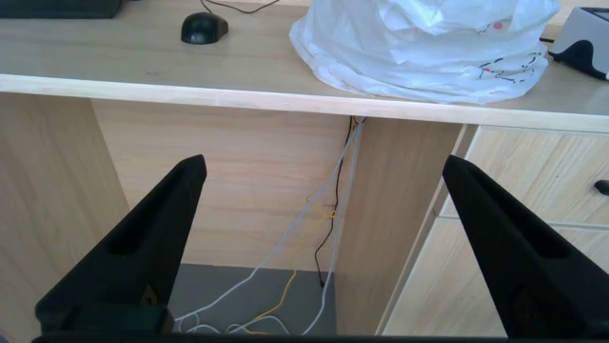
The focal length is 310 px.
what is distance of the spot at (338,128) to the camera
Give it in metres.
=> 0.799
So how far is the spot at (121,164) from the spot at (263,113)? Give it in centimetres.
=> 46.7
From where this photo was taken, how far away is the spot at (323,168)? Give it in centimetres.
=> 88.1
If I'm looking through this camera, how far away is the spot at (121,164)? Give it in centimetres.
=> 90.9
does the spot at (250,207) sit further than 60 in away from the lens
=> No.
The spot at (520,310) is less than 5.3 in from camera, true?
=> Yes.
